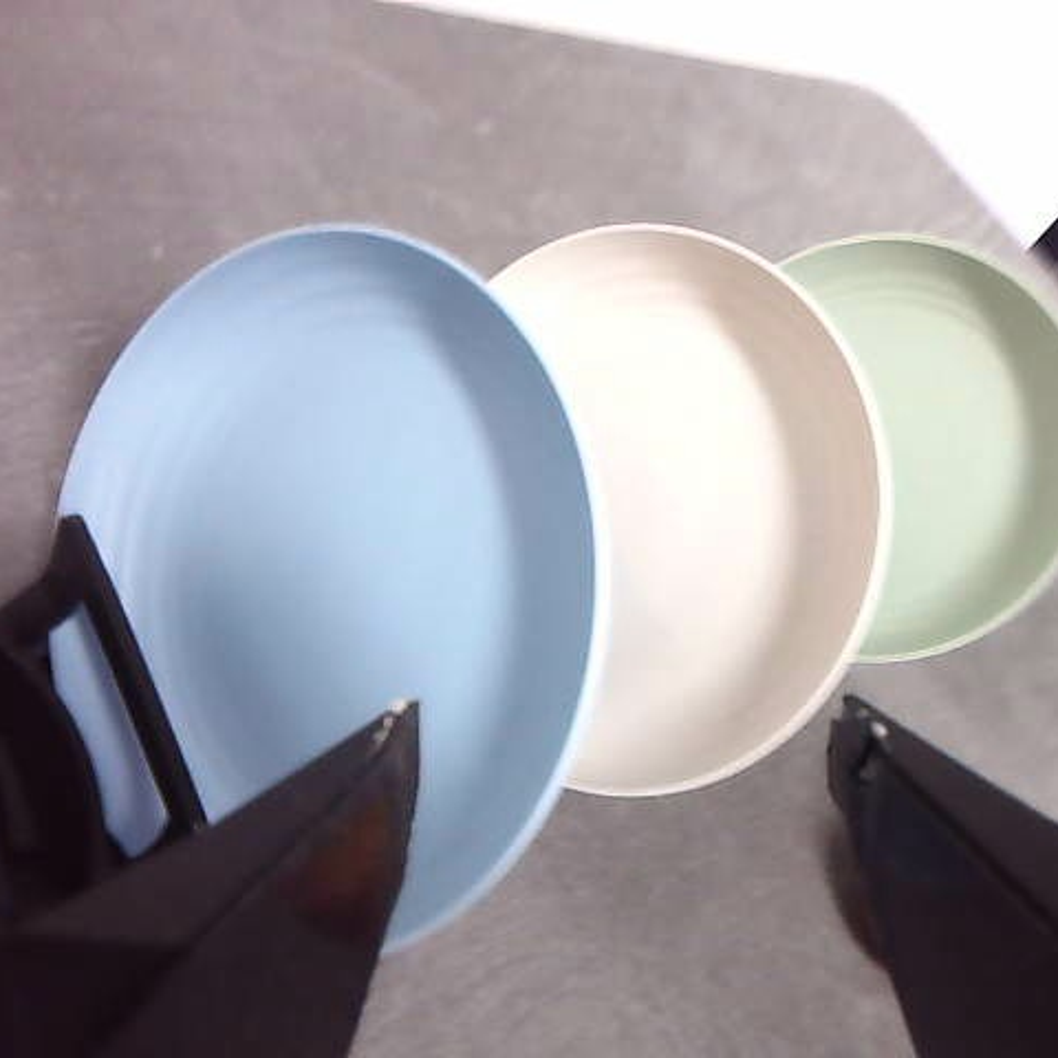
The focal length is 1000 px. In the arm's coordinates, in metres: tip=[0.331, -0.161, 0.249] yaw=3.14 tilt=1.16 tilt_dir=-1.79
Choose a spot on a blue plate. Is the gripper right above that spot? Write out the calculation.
Blue plate: pixel (329, 554)
Going straight down, the gripper lands: below the image
Error right in the image ≈ -0.033 m
Error up in the image ≈ 0.134 m
Image right, in the arm's axes = (cos(yaw), sin(yaw)) = (cos(3.14), sin(3.14)) = (-1.000, 0.002)
Image up, in the arm's axes = (-sin(yaw), cos(yaw)) = (-0.002, -1.000)
Move = error right × image right + error up × image up = -0.033 × (-1.000, 0.002) + 0.134 × (-0.002, -1.000) = (0.033, -0.134) m
Goal = tip + move = (0.331, -0.161) + (0.033, -0.134) = (0.364, -0.295) m
Length of the move = √(0.033² + (-0.134)²) = 0.138 m
Lined up (within 0.02 m)? 0.138 ≥ 0.02, so no
